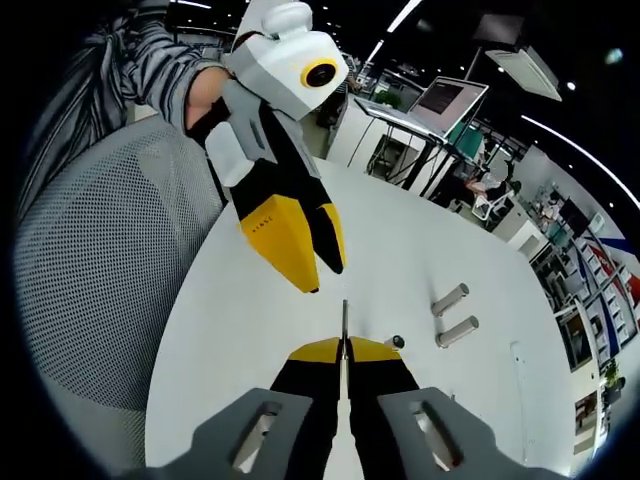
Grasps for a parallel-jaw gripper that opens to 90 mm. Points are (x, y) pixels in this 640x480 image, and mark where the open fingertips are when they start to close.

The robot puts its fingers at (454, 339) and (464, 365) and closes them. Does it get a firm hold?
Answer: No

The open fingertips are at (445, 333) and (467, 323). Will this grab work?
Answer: Yes

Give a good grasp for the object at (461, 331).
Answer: [[452, 319], [464, 344]]

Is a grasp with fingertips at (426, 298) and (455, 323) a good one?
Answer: No

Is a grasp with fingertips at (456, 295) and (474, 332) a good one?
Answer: No

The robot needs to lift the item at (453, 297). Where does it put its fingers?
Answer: [[443, 288], [458, 310]]

